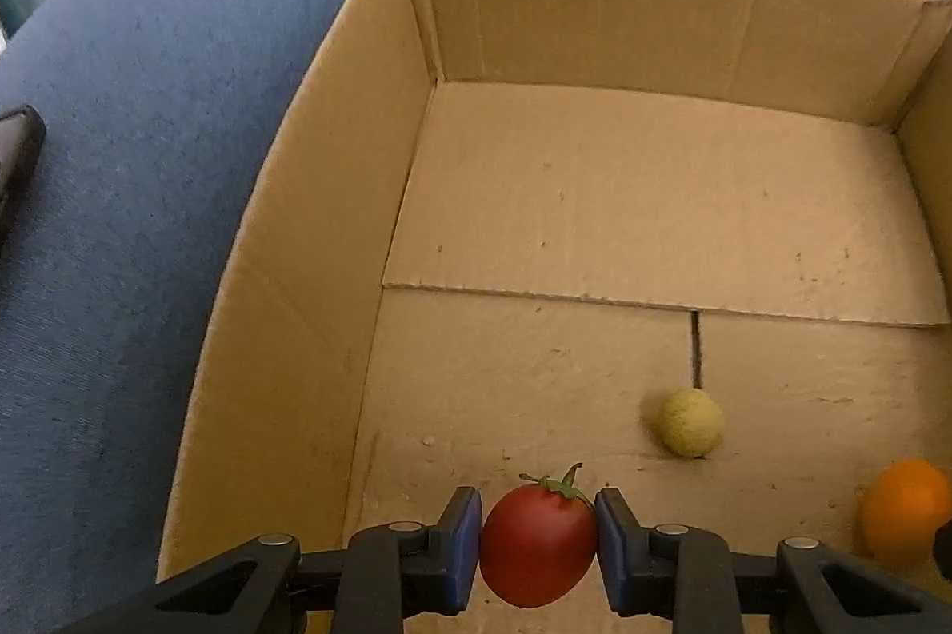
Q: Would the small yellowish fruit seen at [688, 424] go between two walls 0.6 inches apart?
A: no
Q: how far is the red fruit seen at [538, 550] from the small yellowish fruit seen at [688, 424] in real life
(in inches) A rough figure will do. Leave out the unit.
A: 4
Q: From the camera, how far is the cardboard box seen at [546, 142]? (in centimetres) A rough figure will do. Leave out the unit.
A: 28
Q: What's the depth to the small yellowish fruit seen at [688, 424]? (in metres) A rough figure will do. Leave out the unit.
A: 0.21
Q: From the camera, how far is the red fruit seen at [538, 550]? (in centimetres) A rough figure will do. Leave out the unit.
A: 13
